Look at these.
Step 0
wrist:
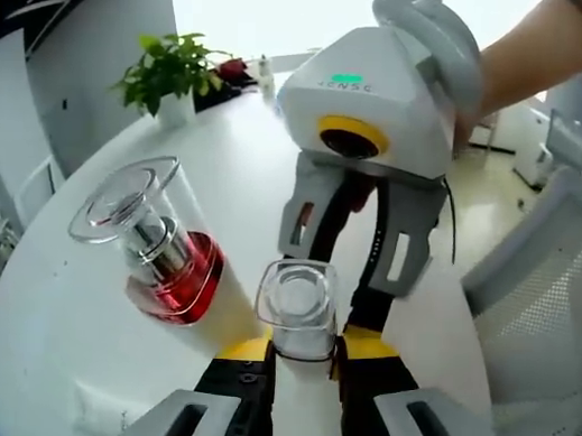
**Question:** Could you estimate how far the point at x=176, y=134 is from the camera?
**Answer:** 64.1 cm.

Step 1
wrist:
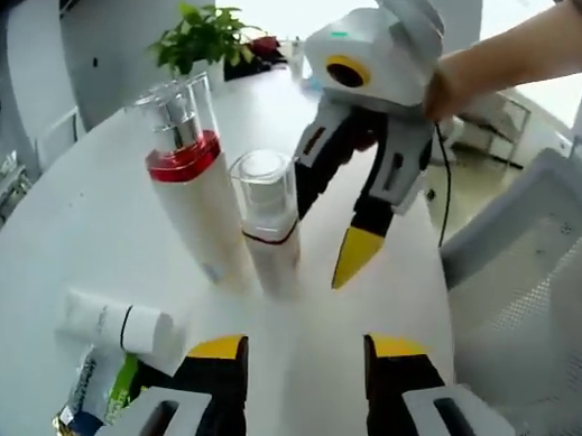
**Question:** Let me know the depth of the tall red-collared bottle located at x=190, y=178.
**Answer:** 11.1 cm.

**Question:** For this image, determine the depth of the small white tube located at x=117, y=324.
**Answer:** 14.1 cm.

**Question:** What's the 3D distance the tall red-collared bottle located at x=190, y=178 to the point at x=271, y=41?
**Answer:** 133.4 cm.

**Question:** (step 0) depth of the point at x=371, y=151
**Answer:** 8.4 cm.

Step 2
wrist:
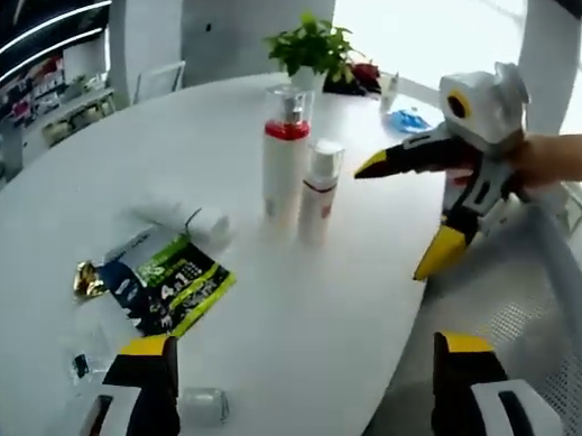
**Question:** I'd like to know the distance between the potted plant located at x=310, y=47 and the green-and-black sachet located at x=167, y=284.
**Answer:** 93.2 cm.

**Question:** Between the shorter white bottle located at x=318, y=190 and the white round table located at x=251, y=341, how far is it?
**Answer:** 15.3 cm.

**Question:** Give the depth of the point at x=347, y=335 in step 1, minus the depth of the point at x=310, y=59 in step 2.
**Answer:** -59.7 cm.

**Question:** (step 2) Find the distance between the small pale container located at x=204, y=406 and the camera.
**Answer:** 11.9 cm.

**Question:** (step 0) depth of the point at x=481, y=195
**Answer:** 144.5 cm.

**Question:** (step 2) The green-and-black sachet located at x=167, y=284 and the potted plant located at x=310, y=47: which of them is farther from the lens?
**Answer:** The potted plant.

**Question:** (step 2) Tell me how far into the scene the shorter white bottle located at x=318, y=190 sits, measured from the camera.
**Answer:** 22.5 cm.

